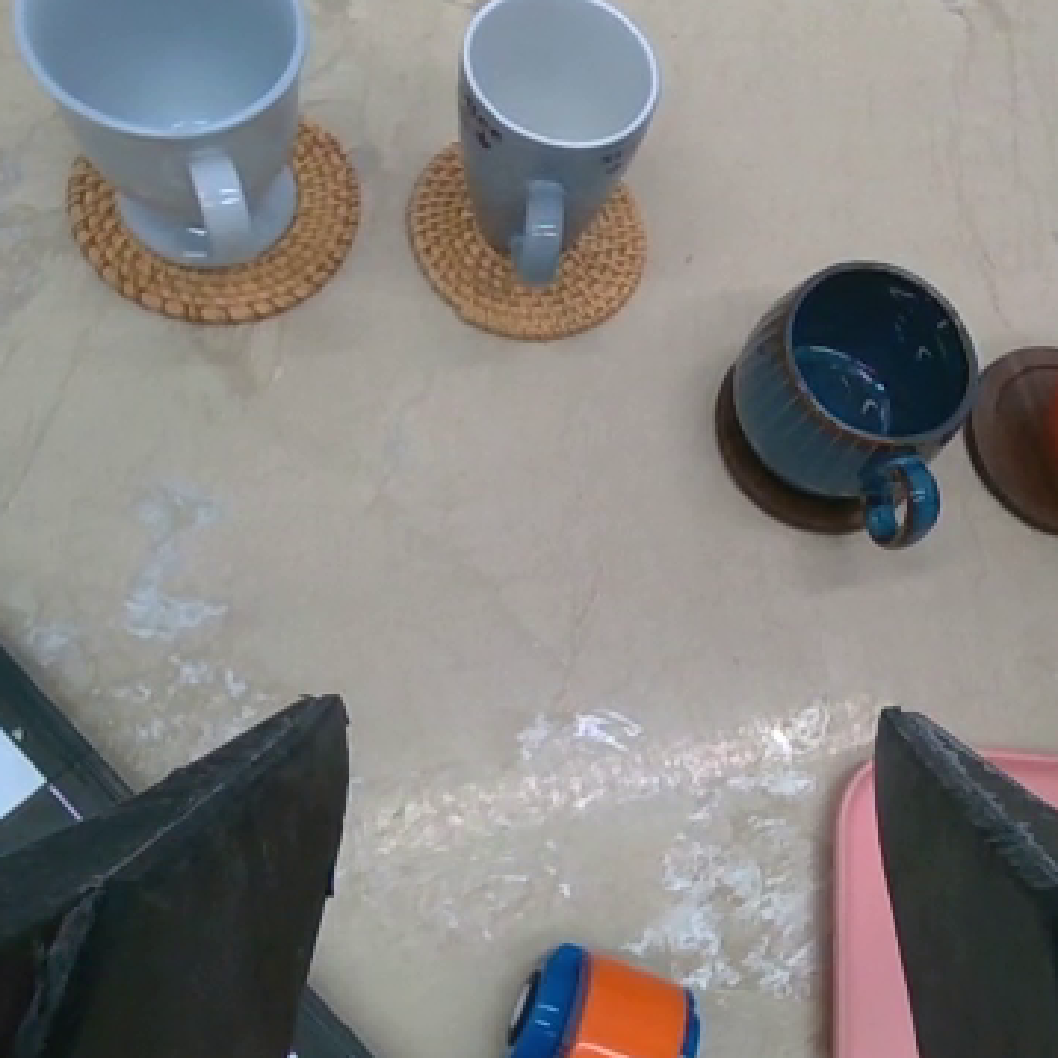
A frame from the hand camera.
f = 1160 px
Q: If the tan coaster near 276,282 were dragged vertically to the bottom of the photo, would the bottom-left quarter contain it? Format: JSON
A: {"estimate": "yes"}
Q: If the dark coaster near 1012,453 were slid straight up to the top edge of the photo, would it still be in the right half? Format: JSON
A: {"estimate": "yes"}
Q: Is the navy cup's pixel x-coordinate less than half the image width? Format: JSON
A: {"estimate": "no"}
